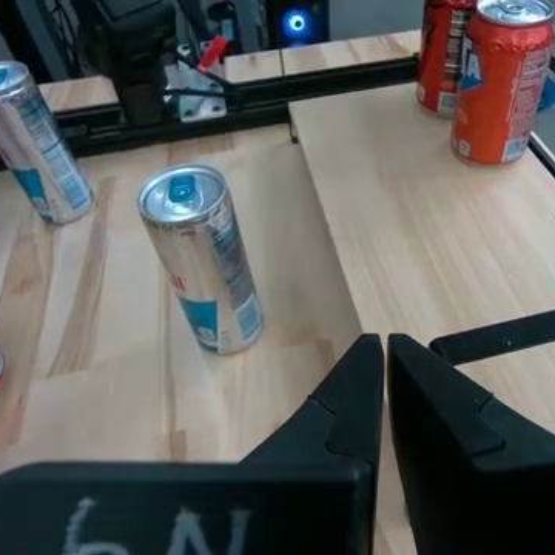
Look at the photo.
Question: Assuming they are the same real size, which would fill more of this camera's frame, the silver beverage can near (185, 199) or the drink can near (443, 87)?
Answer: The silver beverage can

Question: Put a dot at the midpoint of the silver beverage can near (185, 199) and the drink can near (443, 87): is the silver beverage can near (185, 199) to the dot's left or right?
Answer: Left

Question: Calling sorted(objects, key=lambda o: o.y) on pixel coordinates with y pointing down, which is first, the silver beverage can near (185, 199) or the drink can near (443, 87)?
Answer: The drink can

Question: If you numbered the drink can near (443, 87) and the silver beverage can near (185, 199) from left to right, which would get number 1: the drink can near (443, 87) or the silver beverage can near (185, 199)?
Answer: The silver beverage can

